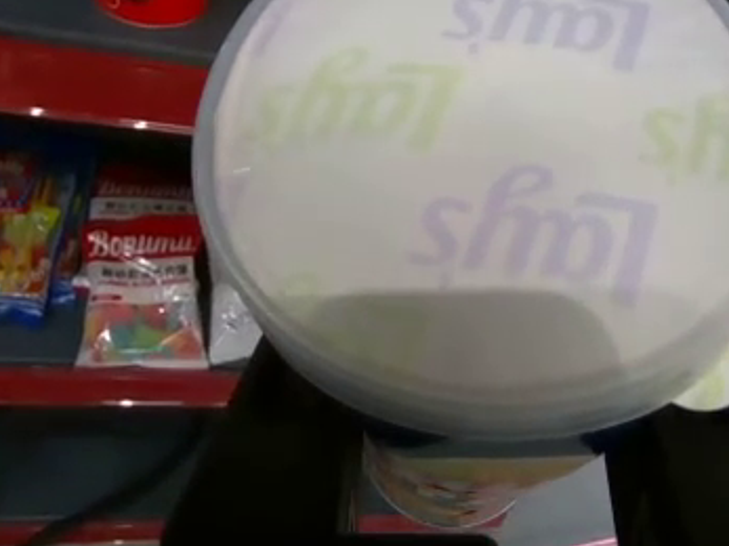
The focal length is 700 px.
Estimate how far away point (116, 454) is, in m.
1.023
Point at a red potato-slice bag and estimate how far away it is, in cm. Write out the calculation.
Location: (139, 332)
Edge pixels: (142, 217), (142, 366)
Size in the image = 366 - 217 = 149 px
Physical size ≈ 16.5 cm
Distance from the camera = focal length * physical size / size in the image = 700 * 16.5 / 149 = 77.5 cm
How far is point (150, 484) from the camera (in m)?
1.011
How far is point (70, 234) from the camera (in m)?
0.764
